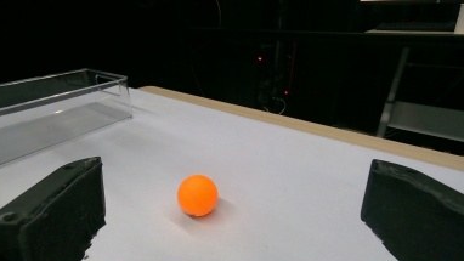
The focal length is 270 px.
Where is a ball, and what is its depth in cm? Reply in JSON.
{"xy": [197, 196], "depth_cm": 24.4}
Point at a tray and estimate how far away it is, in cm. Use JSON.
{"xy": [40, 118], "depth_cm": 38.4}
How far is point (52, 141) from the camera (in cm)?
41.5
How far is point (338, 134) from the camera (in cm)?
46.4
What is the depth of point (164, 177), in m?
0.329
